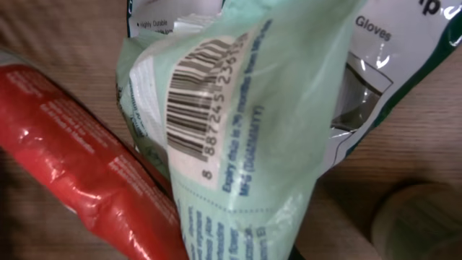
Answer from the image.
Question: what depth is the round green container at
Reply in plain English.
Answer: The camera is separated from the round green container by 127 mm.

